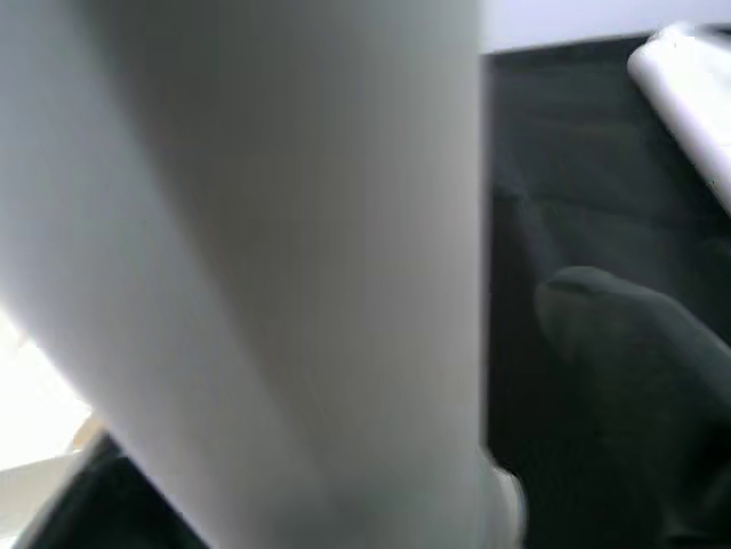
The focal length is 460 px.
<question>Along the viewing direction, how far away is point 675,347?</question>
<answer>6.4 cm</answer>
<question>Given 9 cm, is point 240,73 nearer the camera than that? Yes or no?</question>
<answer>yes</answer>
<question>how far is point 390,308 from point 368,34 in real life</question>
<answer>2.4 cm</answer>
